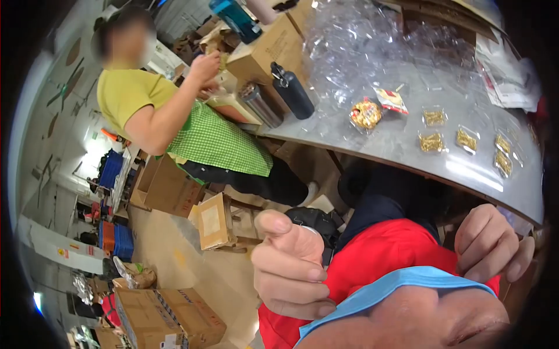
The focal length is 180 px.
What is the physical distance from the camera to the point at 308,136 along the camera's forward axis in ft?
1.73

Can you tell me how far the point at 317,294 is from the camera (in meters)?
0.11

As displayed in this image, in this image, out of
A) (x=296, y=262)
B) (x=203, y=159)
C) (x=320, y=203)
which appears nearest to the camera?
(x=296, y=262)

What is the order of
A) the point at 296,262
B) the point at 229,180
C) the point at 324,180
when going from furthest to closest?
the point at 324,180 → the point at 229,180 → the point at 296,262

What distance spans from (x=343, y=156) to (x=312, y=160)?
0.815ft

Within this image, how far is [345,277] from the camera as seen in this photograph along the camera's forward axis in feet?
0.70

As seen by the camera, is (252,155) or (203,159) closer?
(203,159)

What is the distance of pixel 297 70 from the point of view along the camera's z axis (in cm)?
54.8

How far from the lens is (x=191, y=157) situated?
0.55 meters

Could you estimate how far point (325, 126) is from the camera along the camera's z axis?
1.675 feet

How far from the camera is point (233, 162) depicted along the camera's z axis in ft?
2.07

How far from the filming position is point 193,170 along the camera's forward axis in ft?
1.97

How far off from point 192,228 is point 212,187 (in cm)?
49.2

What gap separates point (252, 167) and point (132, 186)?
2.64 meters

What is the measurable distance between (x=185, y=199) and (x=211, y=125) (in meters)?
0.98

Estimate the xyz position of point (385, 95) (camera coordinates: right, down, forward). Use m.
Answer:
(0.290, -0.236, 0.400)

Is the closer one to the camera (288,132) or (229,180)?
(288,132)

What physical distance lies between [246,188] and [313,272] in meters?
0.67

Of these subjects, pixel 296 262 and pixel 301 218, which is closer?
pixel 296 262

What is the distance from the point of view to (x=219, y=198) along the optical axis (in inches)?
41.60

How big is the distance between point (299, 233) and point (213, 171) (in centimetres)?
52.4

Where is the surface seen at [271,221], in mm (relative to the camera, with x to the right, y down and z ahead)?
(-7, 27, 114)

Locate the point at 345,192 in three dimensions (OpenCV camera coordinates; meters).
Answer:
(0.406, 0.087, 1.085)
